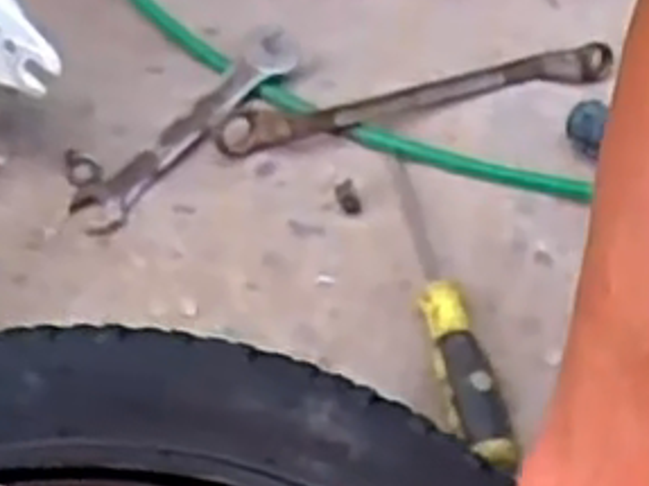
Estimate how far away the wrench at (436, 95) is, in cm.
74.3
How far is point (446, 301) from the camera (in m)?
0.64
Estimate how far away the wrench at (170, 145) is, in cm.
72.9
